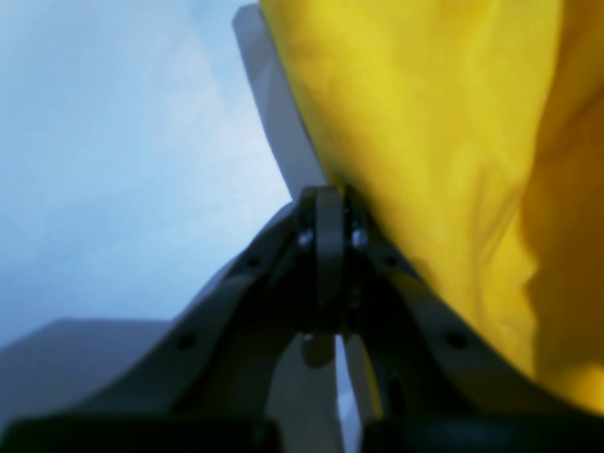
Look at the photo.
- 3D distance between the spot at column 314, row 94 and the spot at column 117, row 107 (mm): 58
- distance from camera to the spot at column 252, row 257 (mm): 88
- depth to the spot at column 137, row 67 (mm): 105
